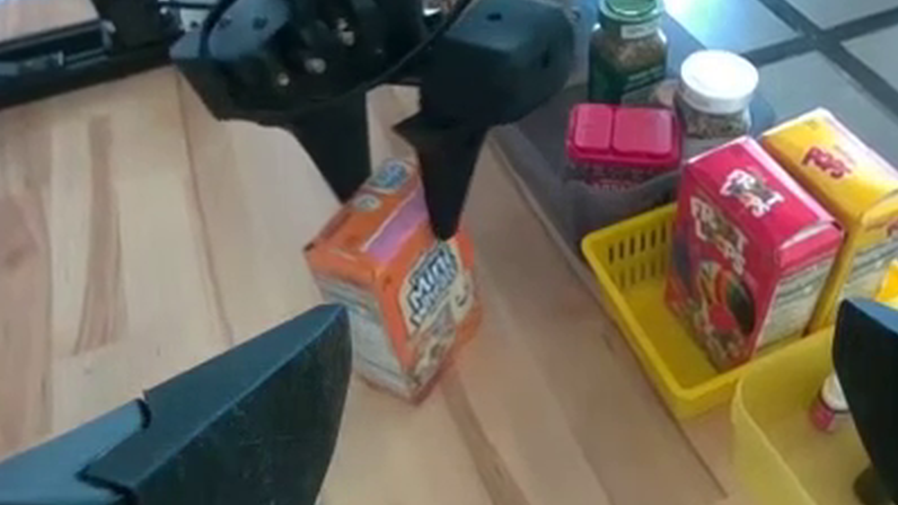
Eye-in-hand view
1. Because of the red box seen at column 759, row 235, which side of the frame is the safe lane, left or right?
Left
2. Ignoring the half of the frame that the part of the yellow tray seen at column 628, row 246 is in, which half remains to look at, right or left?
Left
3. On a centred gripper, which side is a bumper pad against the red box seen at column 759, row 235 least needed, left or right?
Left
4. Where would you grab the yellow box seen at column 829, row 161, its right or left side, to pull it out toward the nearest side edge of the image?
Right
